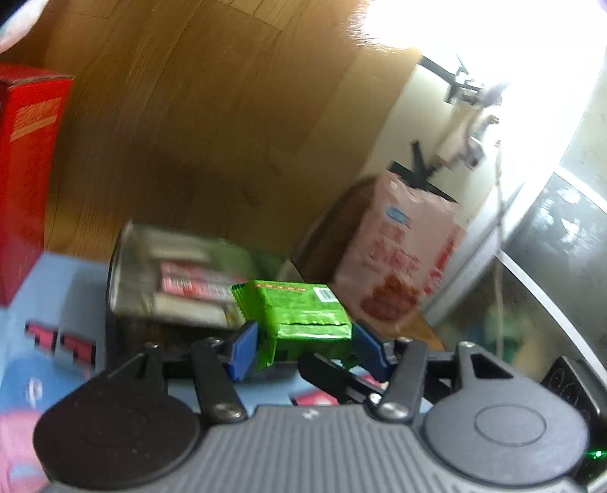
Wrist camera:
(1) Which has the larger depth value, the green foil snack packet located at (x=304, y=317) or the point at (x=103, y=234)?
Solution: The point at (x=103, y=234).
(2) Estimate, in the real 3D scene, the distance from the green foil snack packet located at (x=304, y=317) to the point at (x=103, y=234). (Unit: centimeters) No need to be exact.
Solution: 28 centimeters.
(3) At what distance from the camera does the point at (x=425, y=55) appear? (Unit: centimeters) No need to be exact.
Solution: 29 centimeters.
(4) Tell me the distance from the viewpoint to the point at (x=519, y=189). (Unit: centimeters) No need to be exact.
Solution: 53 centimeters.
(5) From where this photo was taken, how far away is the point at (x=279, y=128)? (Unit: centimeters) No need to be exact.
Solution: 28 centimeters.
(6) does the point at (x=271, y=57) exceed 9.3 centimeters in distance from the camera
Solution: Yep.
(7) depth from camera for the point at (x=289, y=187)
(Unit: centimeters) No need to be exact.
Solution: 35 centimeters.
